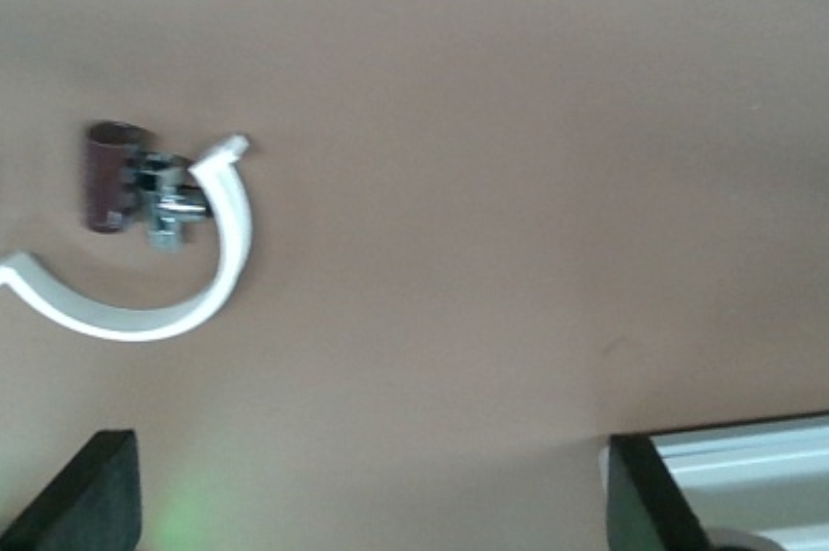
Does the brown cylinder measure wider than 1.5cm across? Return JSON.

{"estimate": true}

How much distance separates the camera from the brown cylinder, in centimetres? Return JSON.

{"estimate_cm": 45.0}

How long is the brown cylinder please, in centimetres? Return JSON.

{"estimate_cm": 6.4}

